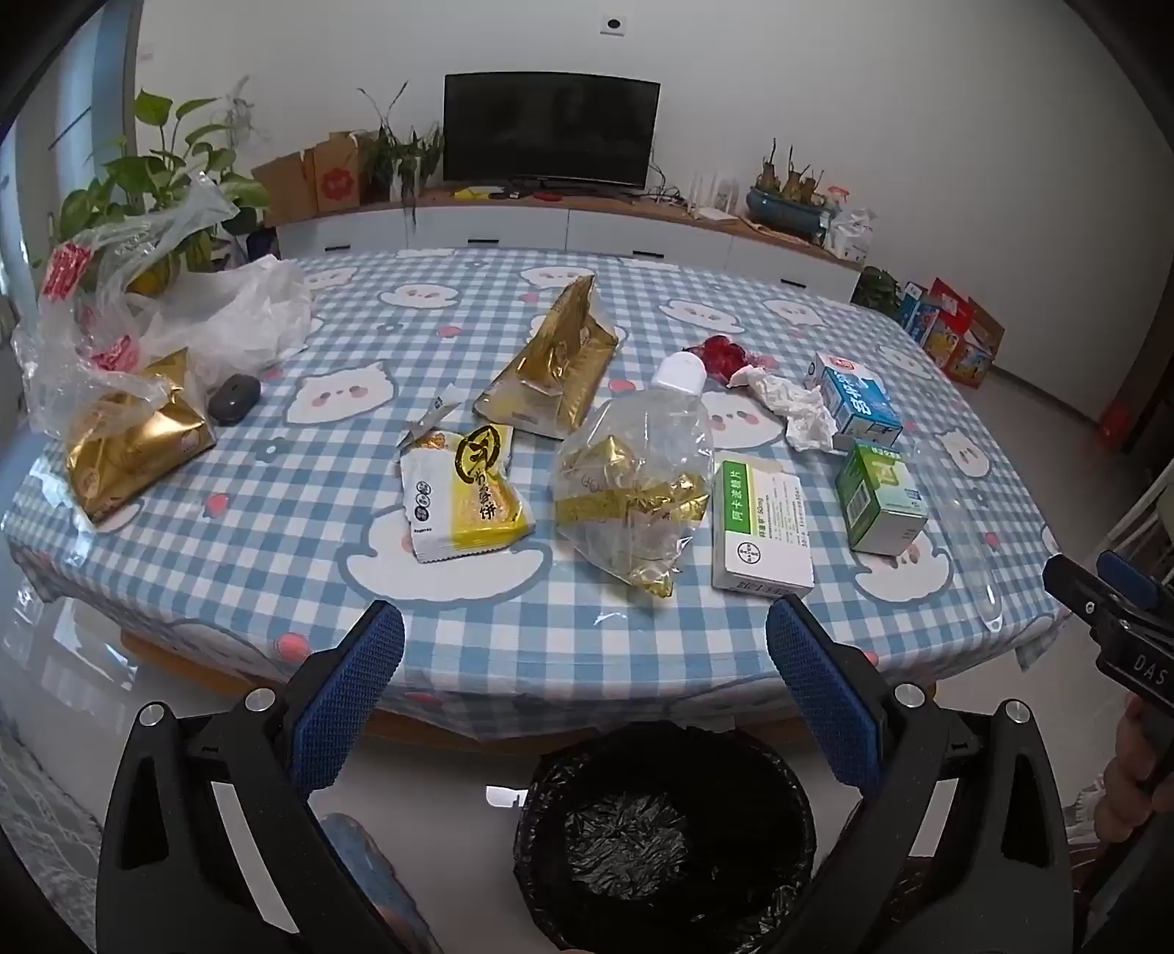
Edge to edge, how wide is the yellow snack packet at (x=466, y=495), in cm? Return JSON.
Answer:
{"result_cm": 6.8}
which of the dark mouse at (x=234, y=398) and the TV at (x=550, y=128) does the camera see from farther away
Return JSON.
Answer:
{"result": "TV"}
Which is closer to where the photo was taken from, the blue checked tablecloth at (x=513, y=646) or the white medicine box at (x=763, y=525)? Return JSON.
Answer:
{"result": "blue checked tablecloth"}
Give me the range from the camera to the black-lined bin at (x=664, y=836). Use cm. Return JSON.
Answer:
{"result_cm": 48.7}
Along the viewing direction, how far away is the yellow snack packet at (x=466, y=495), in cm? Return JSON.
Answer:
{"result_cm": 27.5}
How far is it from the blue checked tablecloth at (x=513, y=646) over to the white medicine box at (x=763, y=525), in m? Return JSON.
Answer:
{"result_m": 0.168}
